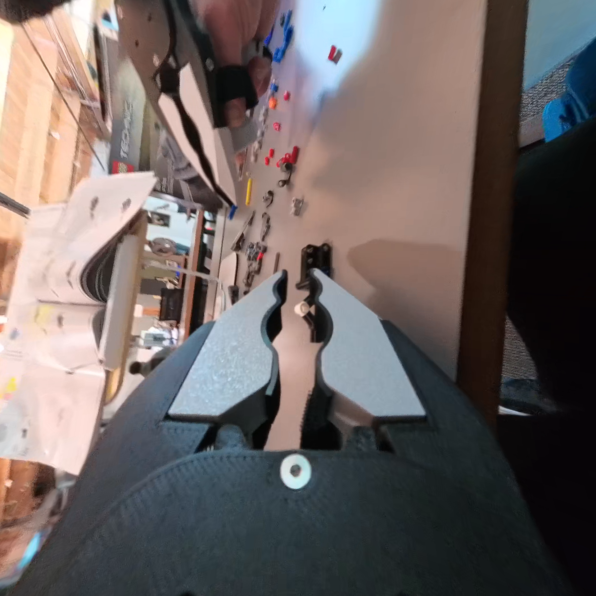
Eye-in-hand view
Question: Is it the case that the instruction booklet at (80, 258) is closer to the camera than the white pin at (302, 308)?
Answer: No

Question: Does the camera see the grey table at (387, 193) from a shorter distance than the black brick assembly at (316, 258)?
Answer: Yes

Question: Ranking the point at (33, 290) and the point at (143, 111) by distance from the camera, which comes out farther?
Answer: point at (143, 111)

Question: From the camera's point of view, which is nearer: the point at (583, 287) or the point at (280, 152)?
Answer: point at (583, 287)

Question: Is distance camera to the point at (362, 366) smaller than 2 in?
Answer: No

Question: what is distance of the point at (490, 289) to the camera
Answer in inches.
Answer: 3.6

